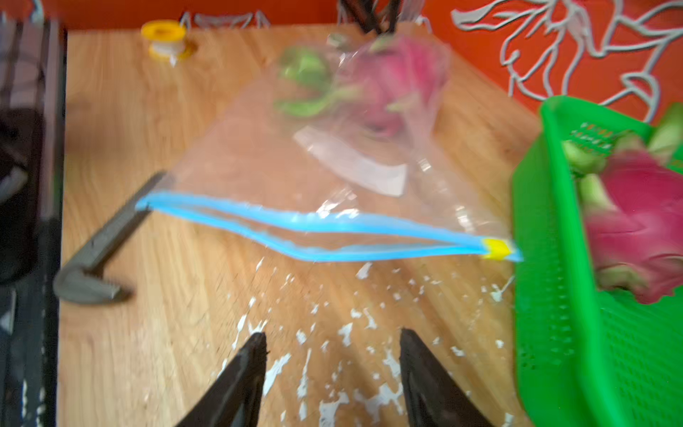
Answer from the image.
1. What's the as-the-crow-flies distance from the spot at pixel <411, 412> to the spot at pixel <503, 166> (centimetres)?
That's roughly 39.1 cm.
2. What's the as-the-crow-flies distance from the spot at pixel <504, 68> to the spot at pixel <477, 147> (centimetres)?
That's roughly 27.3 cm.
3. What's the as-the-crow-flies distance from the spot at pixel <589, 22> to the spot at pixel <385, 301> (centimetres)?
That's roughly 55.9 cm.
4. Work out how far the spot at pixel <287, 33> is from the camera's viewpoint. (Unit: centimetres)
Estimated at 47.7 cm.
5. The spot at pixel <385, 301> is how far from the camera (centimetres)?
I'd estimate 22.3 cm.
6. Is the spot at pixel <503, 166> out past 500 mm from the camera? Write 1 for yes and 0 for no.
0
